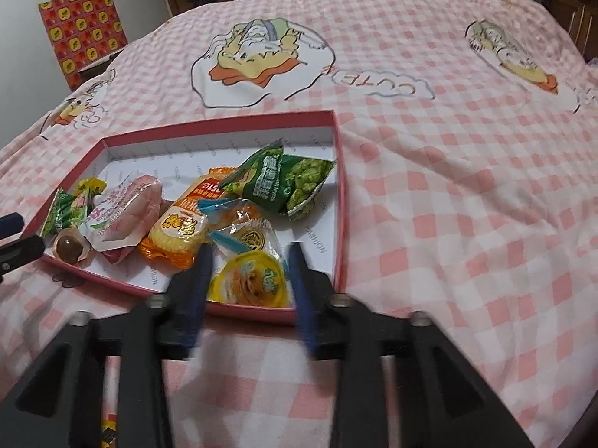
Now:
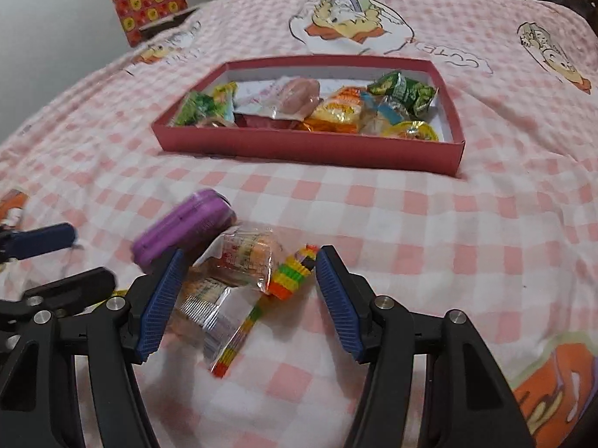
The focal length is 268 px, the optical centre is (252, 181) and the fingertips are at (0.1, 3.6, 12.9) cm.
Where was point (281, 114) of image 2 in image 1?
[108, 242]
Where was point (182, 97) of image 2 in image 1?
[51, 196]
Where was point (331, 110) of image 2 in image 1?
[167, 230]
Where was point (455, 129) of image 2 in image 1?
[339, 244]
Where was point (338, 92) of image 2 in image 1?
[190, 189]
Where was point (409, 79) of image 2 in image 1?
[288, 158]
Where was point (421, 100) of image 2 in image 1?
[300, 193]
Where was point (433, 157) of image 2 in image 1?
[280, 319]
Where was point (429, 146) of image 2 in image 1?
[266, 313]
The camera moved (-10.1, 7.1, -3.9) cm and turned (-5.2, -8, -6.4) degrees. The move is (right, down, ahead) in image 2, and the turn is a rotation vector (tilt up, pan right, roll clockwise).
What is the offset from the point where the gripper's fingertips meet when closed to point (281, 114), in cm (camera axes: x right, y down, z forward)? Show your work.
In image 1: (108, 242)
Lens distortion: too large to triangulate
Depth by eye ≈ 21.6 cm
Right of the camera ≈ 2.4 cm
Down from the camera ≈ -5.6 cm
From the fingertips = (right, down, depth) - fingertips = (2.4, -5.6, 21.6) - (0.1, 3.6, 12.9) = (2.3, -9.2, 8.7) cm
Between the fingers? no
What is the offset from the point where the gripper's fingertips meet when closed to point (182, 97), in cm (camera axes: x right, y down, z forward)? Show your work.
In image 1: (51, 196)
Lens distortion: too large to triangulate
Depth by eye ≈ 29.8 cm
Right of the camera ≈ -8.3 cm
Down from the camera ≈ -9.9 cm
From the fingertips = (right, down, depth) - fingertips = (-8.3, -9.9, 29.8) - (0.1, 3.6, 12.9) = (-8.4, -13.5, 16.9) cm
Between the fingers? no
